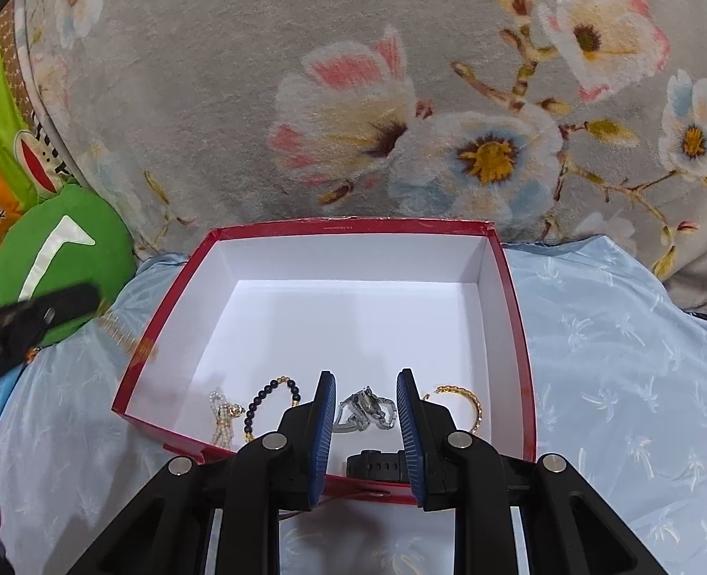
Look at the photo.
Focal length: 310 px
Identify the one closer to the camera: the black watch at (377, 466) or the pale blue sheet at (618, 379).
Options: the pale blue sheet | the black watch
the black watch
Identify the one closer to the camera: the red box at (511, 318) or the silver watch at (367, 410).
Options: the red box | the silver watch
the red box
Identify the one closer to the camera: the point at (145, 165) or the grey floral blanket at (364, 90).
Options: the grey floral blanket at (364, 90) | the point at (145, 165)
the grey floral blanket at (364, 90)
Identify the one closer to the camera: the point at (204, 355) or the point at (405, 527).
Options: the point at (405, 527) | the point at (204, 355)
the point at (405, 527)
Identify the one closer to the camera: the point at (266, 112) or the point at (314, 521).
Options: the point at (314, 521) | the point at (266, 112)
the point at (314, 521)
Identify the one closer to the camera: the point at (383, 205) or the point at (414, 62).
Options: the point at (383, 205) | the point at (414, 62)
the point at (414, 62)
